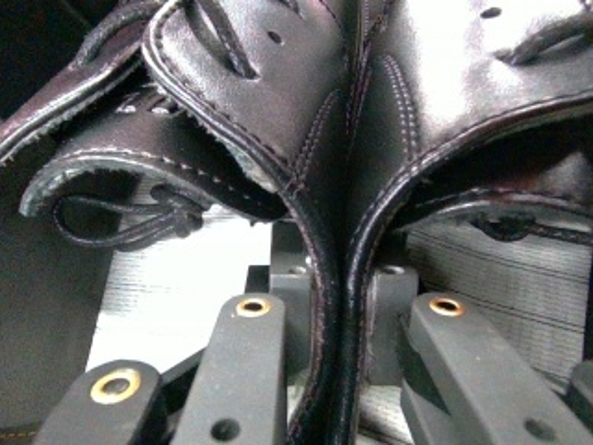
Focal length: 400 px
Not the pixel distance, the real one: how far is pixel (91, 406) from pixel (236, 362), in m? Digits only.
0.020
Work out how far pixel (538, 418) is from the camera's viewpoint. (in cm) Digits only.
5.0
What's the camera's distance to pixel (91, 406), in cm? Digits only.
5.4
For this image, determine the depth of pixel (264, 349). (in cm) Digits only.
6.3
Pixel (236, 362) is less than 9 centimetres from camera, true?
Yes.
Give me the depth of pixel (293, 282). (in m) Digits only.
0.080
